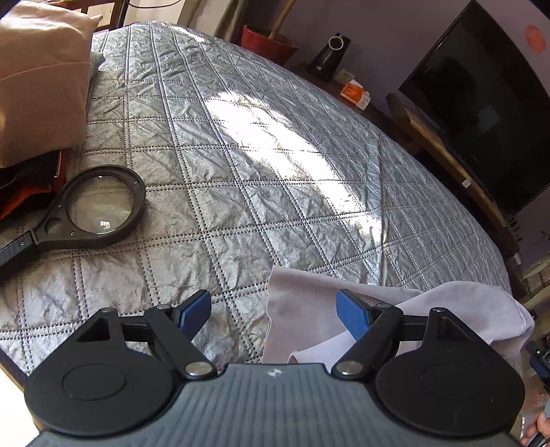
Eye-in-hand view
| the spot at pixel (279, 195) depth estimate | 25 cm |
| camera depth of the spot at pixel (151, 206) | 18 cm |
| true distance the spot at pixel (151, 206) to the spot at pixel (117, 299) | 8 cm |
